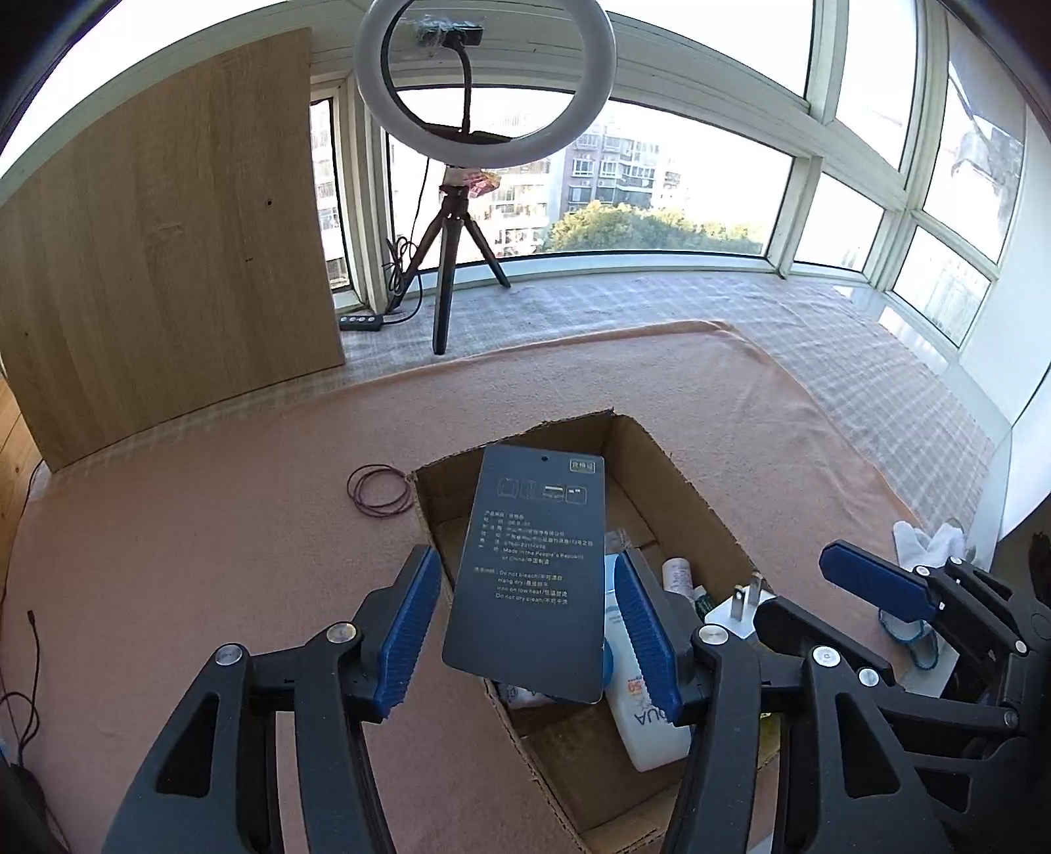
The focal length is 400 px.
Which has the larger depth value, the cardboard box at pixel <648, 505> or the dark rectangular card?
The cardboard box
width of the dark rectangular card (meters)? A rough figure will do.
0.05m
